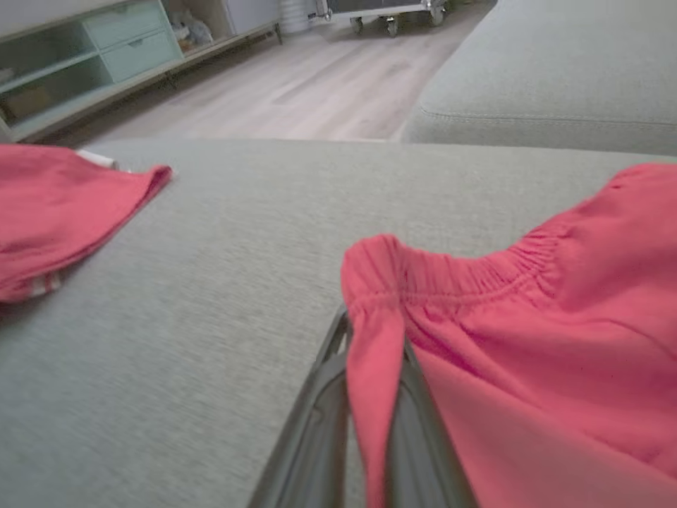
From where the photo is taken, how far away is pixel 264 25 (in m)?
2.493

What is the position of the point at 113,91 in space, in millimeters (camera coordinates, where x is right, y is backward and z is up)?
(-1101, -1811, 793)

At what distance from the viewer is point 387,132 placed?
1.214 metres

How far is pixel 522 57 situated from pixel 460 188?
1.171 ft

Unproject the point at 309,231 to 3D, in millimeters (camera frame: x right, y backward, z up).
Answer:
(-17, -204, 13)

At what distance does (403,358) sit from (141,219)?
24.4cm

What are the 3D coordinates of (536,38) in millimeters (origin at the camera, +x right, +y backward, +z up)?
(279, -489, 305)

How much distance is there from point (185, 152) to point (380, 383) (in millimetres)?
365

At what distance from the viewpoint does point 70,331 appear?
0.182m

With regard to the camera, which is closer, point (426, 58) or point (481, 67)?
point (481, 67)

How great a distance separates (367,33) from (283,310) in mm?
2809

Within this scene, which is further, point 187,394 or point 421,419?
point 187,394

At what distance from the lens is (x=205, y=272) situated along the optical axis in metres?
0.193

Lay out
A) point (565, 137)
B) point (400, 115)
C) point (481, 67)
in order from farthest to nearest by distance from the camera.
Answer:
point (400, 115) → point (481, 67) → point (565, 137)

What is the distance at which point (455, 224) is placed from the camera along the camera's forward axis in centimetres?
18.4

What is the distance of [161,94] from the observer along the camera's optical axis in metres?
2.227

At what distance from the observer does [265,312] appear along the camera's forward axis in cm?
16.1

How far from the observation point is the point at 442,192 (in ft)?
0.702

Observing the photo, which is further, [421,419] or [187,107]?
[187,107]

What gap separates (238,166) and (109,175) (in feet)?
0.344

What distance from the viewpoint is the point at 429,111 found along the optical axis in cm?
45.8

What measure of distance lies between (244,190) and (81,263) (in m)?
0.114

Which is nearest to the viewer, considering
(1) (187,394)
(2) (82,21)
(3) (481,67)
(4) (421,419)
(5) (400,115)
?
(4) (421,419)
